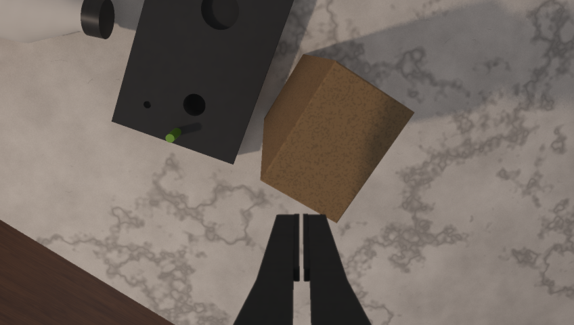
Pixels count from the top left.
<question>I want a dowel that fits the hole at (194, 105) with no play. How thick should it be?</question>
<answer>1.8 cm.</answer>
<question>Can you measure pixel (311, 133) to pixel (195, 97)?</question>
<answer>19.2 cm.</answer>
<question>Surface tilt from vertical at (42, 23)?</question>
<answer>48 deg.</answer>
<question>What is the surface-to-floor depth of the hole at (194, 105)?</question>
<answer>2.8 cm.</answer>
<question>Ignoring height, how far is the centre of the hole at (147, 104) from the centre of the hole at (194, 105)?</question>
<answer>3.8 cm.</answer>
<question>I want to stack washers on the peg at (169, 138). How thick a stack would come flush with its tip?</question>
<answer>2.5 cm.</answer>
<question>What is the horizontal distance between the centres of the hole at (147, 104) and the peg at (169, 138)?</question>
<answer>3.2 cm.</answer>
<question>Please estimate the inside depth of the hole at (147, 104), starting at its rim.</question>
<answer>0.5 cm.</answer>
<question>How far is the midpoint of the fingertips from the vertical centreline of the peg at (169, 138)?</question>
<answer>8.8 cm.</answer>
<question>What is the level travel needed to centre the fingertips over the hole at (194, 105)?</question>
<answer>7.2 cm.</answer>
